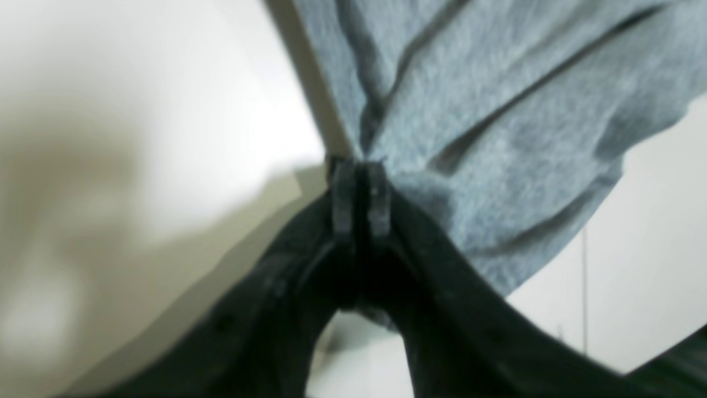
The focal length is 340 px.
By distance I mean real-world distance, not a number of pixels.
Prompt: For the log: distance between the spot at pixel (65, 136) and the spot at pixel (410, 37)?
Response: 114 millimetres

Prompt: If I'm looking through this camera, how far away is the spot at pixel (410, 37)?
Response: 121 millimetres

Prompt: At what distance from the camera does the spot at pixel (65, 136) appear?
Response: 106 millimetres

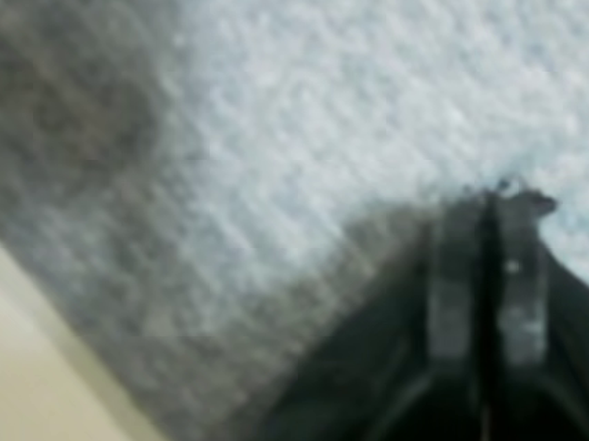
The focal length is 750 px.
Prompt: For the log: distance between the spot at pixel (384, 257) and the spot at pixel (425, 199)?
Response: 10 millimetres

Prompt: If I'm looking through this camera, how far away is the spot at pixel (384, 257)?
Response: 109 millimetres

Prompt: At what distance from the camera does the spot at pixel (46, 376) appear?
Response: 107 millimetres

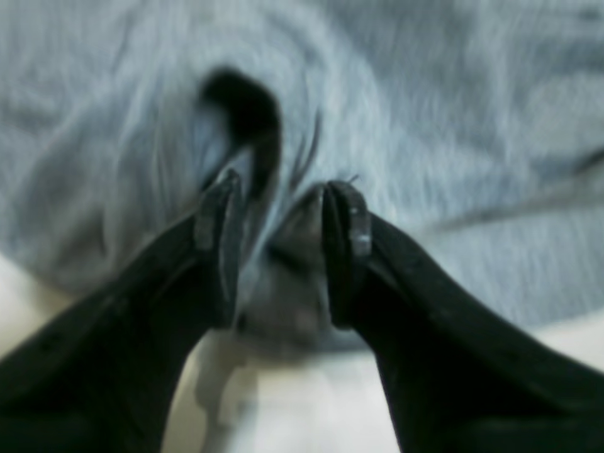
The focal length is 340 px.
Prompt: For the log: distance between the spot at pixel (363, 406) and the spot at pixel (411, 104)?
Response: 138 millimetres

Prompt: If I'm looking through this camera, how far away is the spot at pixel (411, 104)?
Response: 143 millimetres

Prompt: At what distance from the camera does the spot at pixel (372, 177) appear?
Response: 135 millimetres

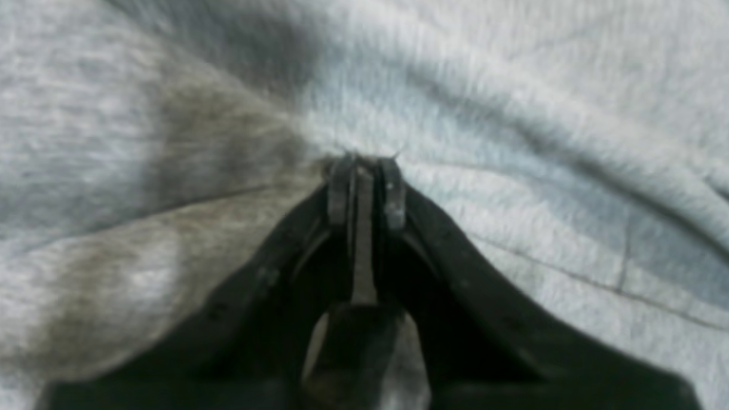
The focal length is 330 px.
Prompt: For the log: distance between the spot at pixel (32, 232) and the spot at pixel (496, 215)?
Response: 158 millimetres

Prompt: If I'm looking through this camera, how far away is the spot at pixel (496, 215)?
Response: 129 millimetres

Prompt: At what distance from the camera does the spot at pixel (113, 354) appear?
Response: 98 millimetres

